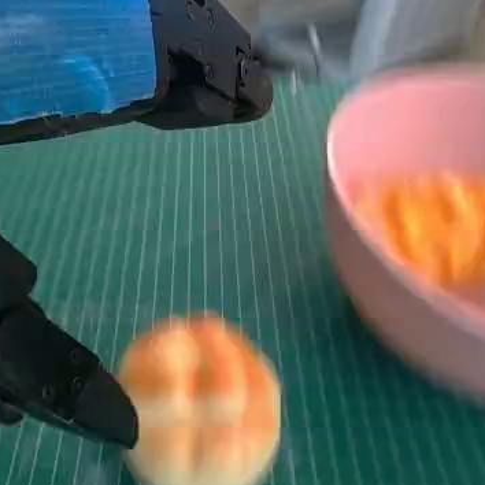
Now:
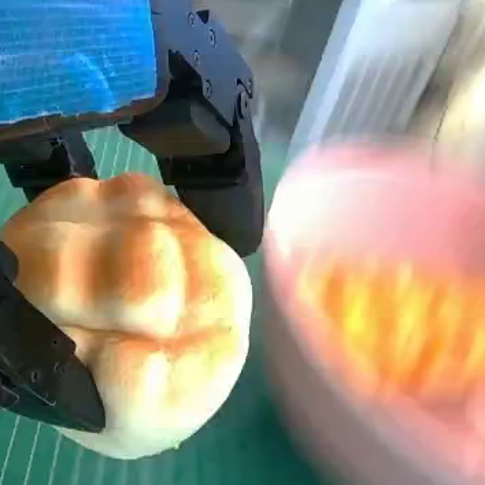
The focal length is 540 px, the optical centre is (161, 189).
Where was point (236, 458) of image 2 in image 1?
[322, 349]
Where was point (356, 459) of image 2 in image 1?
[420, 333]
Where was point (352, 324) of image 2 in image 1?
[414, 226]
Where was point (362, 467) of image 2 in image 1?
[426, 339]
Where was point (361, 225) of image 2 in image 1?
[418, 137]
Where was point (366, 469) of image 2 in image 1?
[429, 340]
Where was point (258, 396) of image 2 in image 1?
[337, 298]
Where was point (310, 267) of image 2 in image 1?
[373, 182]
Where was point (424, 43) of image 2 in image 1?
out of view
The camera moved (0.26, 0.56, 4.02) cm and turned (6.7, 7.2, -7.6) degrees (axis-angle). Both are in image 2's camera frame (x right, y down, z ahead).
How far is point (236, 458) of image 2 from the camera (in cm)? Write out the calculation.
Match in image 1: (322, 349)
Lens distortion: small
Corrected for the turn = (322, 349) rotated by (-6.7, -7.2, 7.6) degrees = (229, 431)
Parallax in y = 431 - 458 = -27 px
Pixels from centre = 431 - 189 = 242 px
Depth = (focal length * move down - pixels from centre * move ahead) / parallax = (540 * 0.56 - 242 * 4.02) / (-27) = (302.4 - 972.84) / (-27) = -670.44 / (-27) = 24.8 cm
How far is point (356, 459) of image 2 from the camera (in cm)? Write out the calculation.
Match in image 1: (420, 333)
Lens distortion: small
Corrected for the turn = (420, 333) rotated by (-6.7, -7.2, 7.6) degrees = (325, 423)
Parallax in y = 423 - 459 = -36 px
Pixels from centre = 423 - 189 = 234 px
Depth = (focal length * move down - pixels from centre * move ahead) / parallax = (540 * 0.56 - 234 * 4.02) / (-36) = (302.4 - 940.68) / (-36) = -638.28 / (-36) = 17.7 cm
